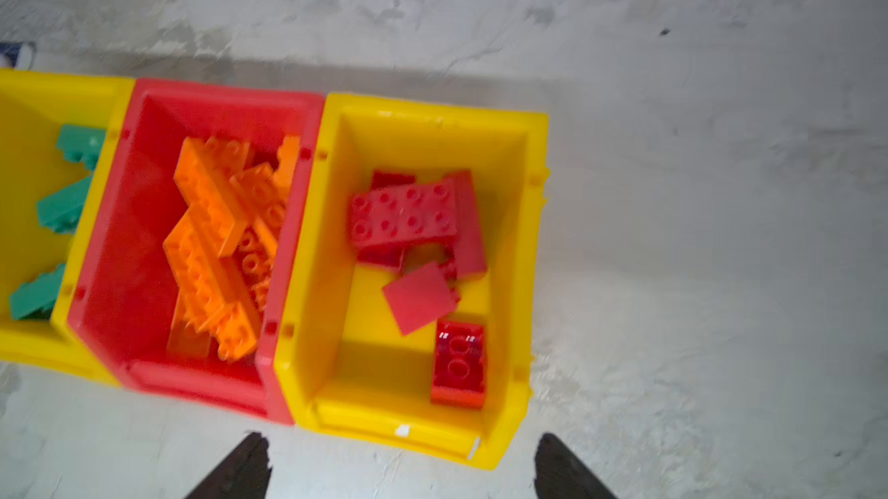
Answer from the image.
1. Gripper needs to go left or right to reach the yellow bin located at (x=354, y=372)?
Left
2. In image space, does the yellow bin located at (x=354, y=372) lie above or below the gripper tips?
Above
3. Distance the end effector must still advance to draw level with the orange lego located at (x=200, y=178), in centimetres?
About 14.9 cm
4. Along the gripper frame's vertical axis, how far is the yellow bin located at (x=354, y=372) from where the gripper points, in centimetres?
Down: 7.6 cm
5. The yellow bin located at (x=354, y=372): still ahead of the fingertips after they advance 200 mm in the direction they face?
No
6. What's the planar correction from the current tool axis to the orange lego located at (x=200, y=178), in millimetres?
Left: 120 mm and up: 42 mm
